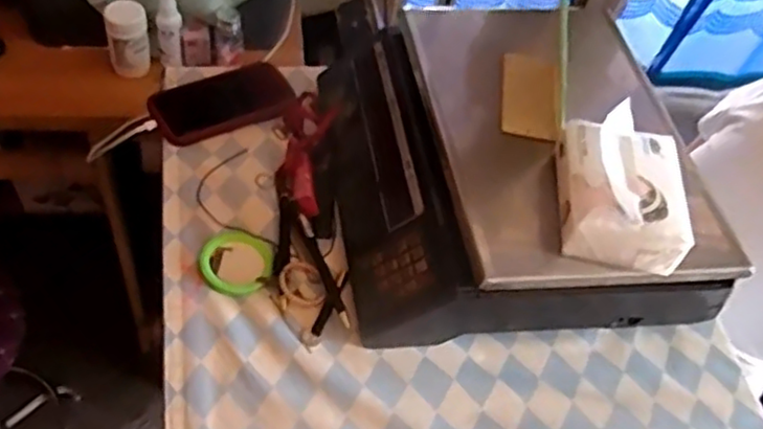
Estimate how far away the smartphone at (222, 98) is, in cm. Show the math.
Edge pixels: (154, 122), (288, 82)
Physical size across the line of sight ≈ 15.2 cm
Size in the image = √((288 - 154)² + (122 - 82)²) = 140 px
Focal length ≈ 680 px
Depth = focal length · physical size / size in the image = 680 · 15.2 / 140 = 73.8 cm
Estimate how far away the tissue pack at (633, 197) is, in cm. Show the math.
Edge pixels: (624, 99), (624, 270)
Physical size across the line of sight ≈ 13.6 cm
Size in the image = 270 - 99 = 171 px
Depth = focal length · physical size / size in the image = 680 · 13.6 / 171 = 54.1 cm
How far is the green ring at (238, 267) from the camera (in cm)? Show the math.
Edge pixels: (196, 262), (273, 262)
Physical size across the line of sight ≈ 7.1 cm
Size in the image = 273 - 196 = 77 px
Depth = focal length · physical size / size in the image = 680 · 7.1 / 77 = 62.7 cm
